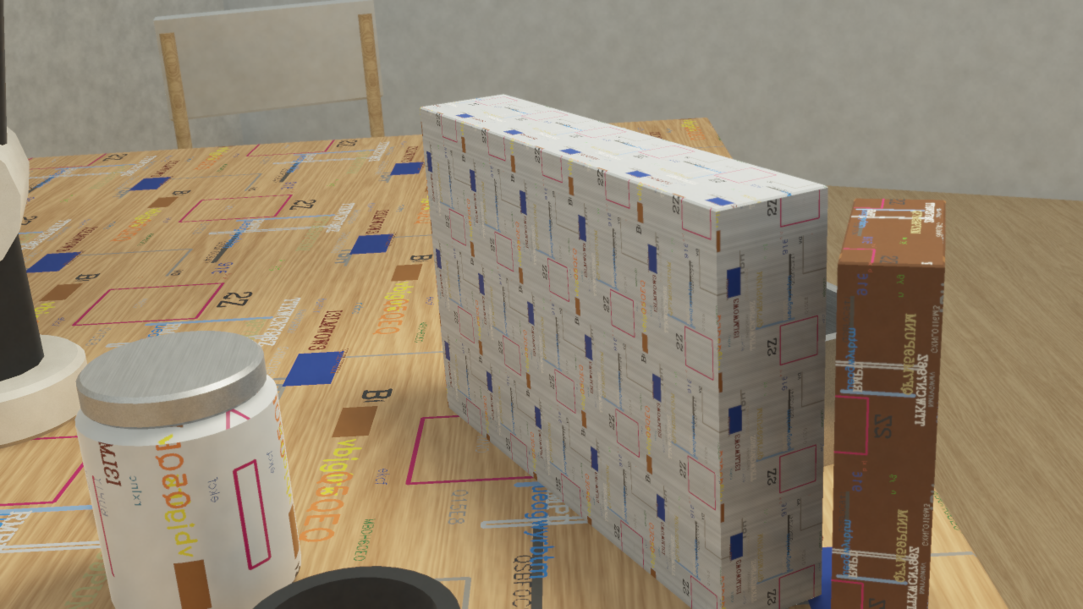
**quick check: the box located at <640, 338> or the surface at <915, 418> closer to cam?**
The surface at <915, 418>.

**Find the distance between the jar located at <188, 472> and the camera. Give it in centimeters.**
53 cm.

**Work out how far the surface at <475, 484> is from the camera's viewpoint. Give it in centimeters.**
68 cm.

